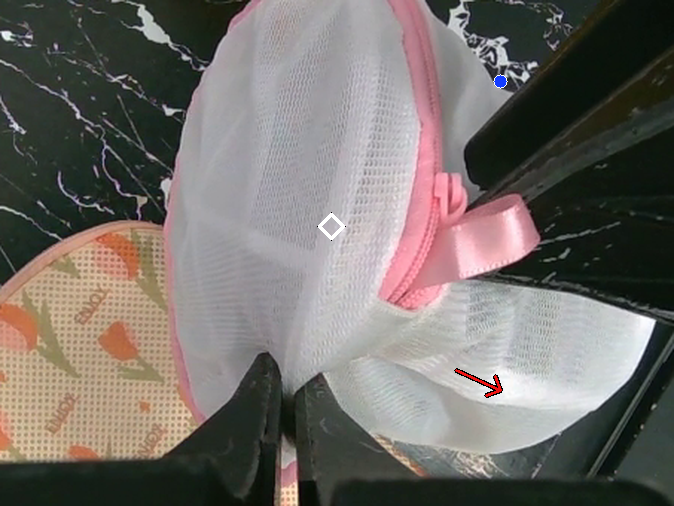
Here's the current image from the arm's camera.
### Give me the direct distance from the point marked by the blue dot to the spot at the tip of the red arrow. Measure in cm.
I'd say 27.5 centimeters.

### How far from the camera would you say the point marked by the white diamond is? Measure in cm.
About 11.6 centimeters from the camera.

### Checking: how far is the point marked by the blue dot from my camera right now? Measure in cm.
Maybe 39.5 centimeters.

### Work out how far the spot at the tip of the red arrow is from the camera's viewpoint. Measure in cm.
Roughly 17.4 centimeters from the viewpoint.

